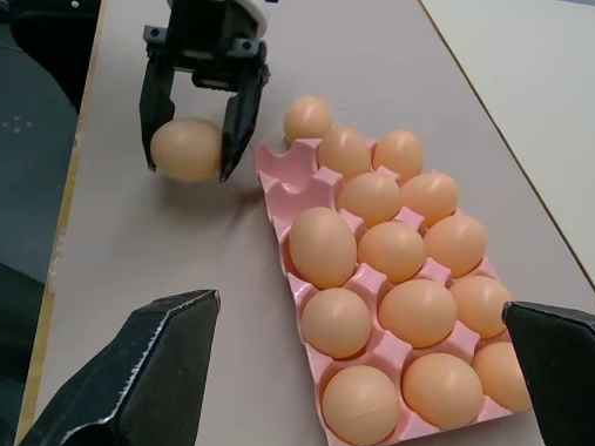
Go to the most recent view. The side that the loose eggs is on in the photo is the right.
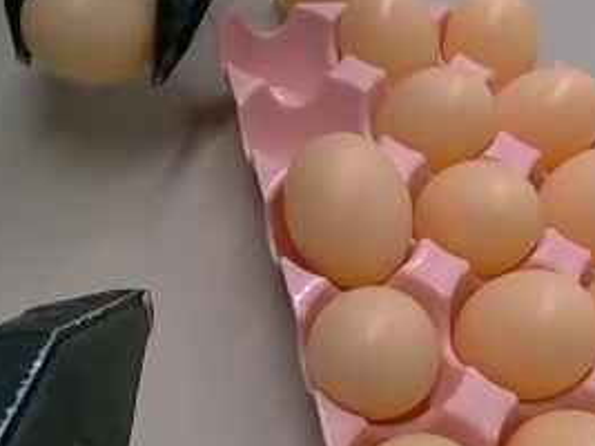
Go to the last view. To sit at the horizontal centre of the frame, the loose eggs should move left.
